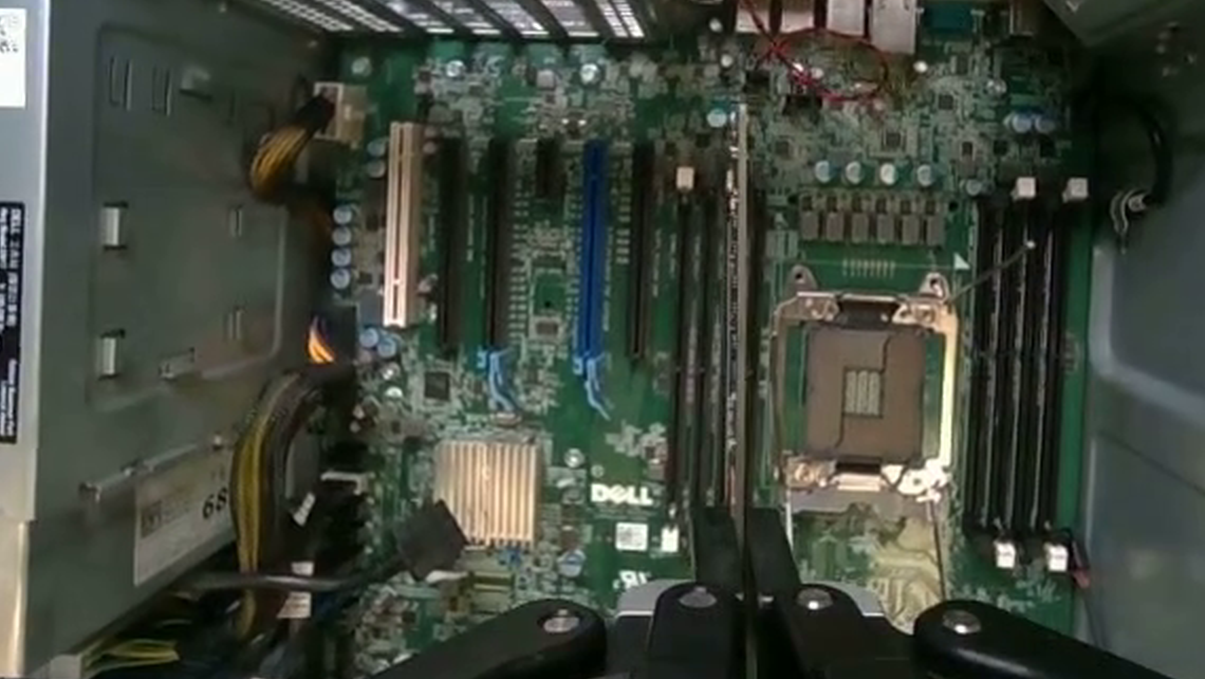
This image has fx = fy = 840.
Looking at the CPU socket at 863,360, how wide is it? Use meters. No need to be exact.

approx. 0.08 meters

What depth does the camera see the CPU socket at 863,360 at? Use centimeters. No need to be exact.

approx. 35 centimeters

